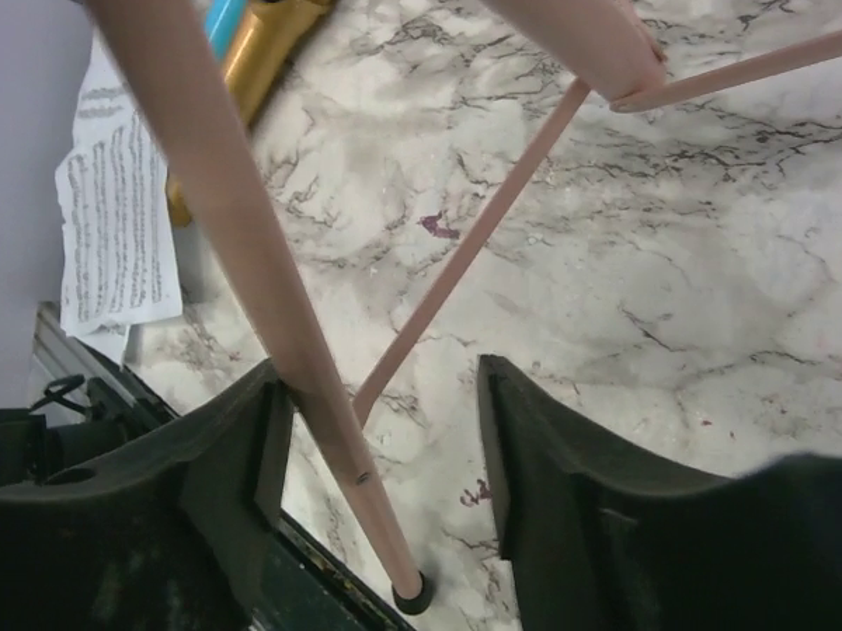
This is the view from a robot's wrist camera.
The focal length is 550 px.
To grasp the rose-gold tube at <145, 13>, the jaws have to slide left.
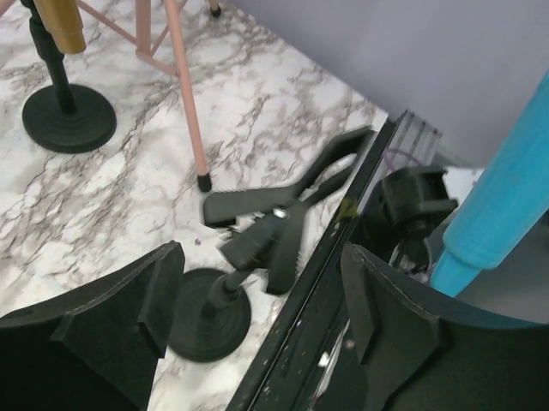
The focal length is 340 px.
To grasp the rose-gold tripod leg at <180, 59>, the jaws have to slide left.
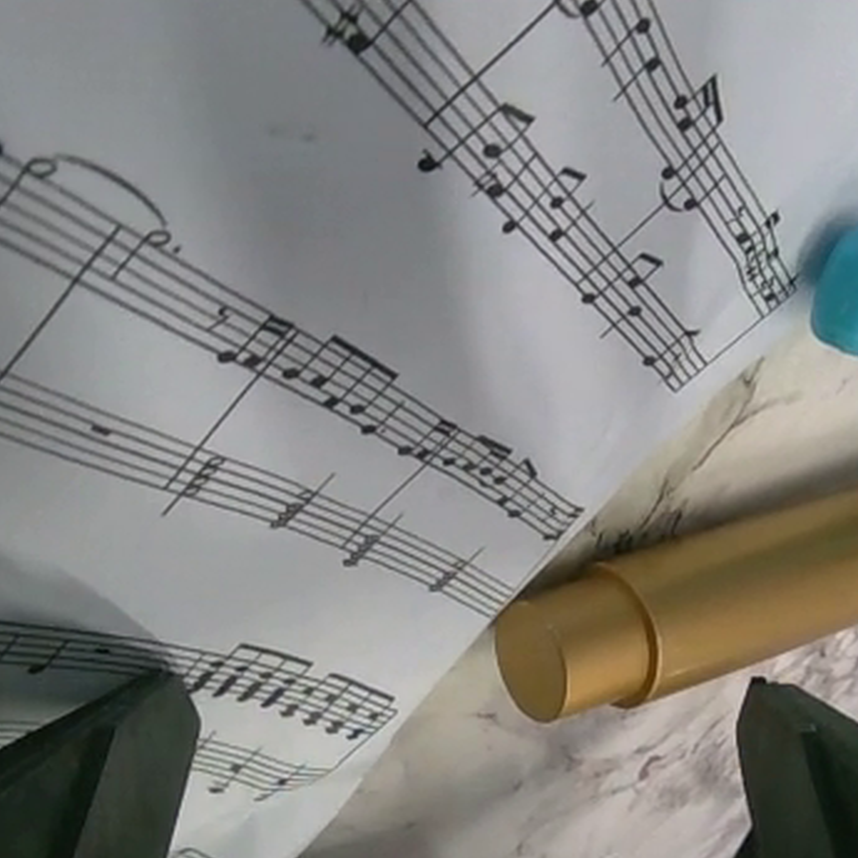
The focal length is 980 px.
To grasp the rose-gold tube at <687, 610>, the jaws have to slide right.
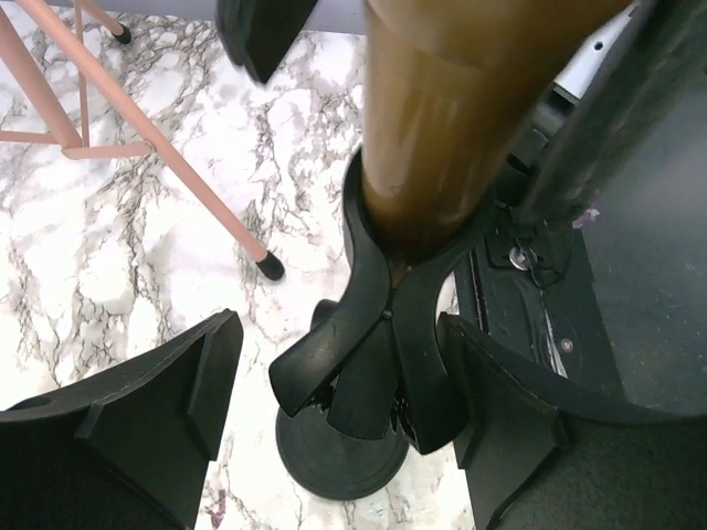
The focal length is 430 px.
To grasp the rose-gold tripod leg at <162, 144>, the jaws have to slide left.
